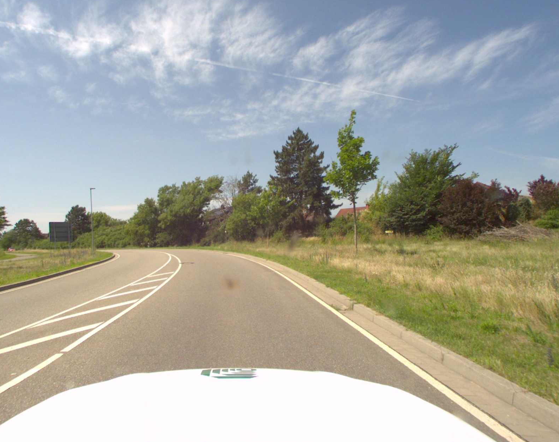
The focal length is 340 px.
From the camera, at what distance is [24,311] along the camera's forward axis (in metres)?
6.94

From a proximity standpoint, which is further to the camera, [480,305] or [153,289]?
[153,289]

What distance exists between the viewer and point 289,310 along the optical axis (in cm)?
699

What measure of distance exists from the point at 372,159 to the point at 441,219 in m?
14.0

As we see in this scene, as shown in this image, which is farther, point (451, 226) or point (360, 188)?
point (451, 226)

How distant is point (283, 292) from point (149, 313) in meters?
3.81

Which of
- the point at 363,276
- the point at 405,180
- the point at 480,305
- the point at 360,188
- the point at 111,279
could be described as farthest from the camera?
the point at 405,180

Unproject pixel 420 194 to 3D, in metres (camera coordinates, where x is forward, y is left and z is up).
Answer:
(32.38, -11.99, 2.25)

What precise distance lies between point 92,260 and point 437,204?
96.0 ft

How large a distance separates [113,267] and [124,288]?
948 cm

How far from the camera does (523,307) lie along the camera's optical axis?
6063 mm

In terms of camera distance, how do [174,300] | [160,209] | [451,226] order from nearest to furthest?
[174,300] → [451,226] → [160,209]

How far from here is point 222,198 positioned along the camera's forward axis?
5137 cm

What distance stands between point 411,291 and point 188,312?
5.06 meters

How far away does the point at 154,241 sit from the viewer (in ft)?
197

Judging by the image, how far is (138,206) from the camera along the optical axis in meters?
60.4

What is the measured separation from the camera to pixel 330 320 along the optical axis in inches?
245

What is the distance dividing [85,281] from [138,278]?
2.10 m

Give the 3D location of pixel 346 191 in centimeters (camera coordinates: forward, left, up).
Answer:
(1871, -334, 146)

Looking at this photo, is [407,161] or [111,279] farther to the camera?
[407,161]

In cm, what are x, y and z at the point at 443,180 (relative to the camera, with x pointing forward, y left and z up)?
(3276, -1393, 338)

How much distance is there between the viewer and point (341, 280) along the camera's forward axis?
10076 mm

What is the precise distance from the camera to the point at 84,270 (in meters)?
16.8
